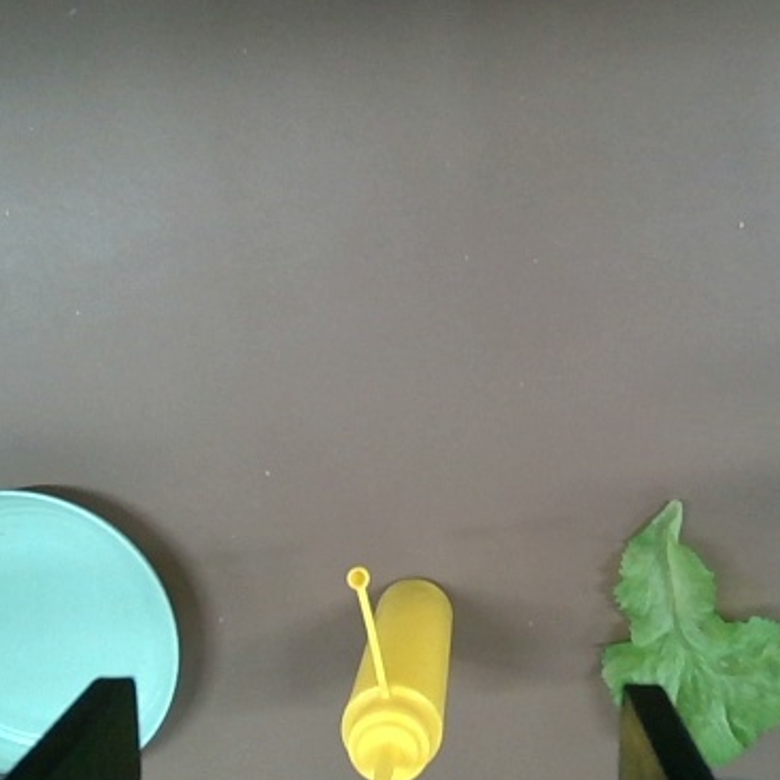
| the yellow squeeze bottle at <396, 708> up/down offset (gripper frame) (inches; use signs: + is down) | 4 |
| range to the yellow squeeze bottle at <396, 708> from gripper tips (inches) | 9 |
